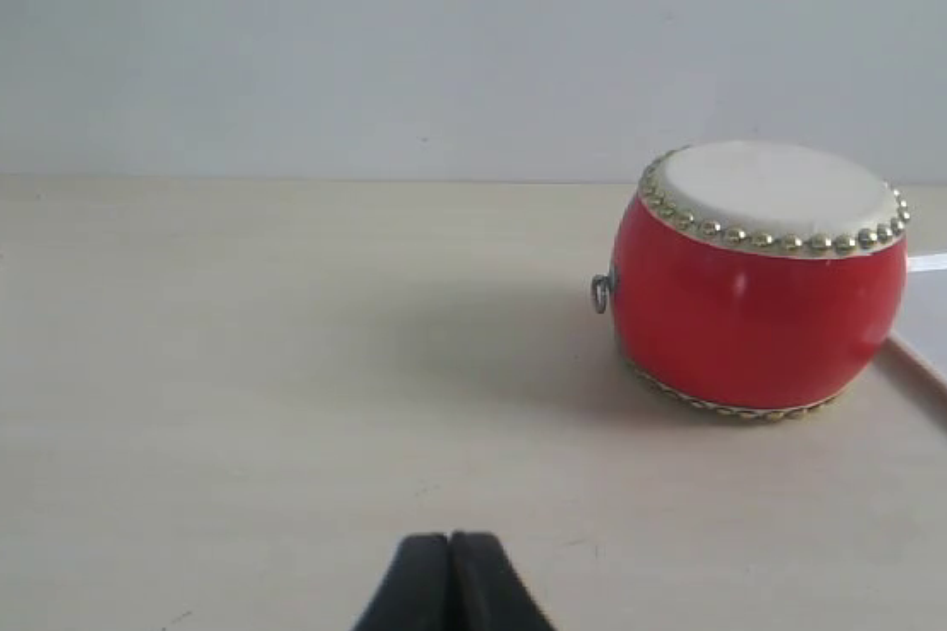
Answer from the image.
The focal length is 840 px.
1. Which side edge, right or left, could the drum reach only after the longer sideways trip?
left
2. In a 1x2 grid whose cells are indexed by increasing x, which cell contains the drum, column 0 or column 1?
column 1
